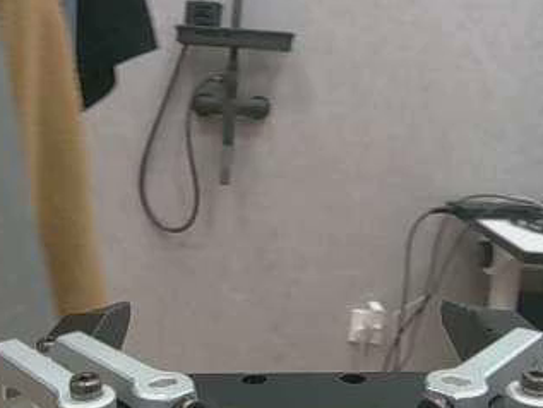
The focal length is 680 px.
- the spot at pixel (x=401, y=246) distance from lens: 1.77 meters
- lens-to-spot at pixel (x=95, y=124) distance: 1.69 meters
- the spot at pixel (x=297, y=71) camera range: 1.68 meters
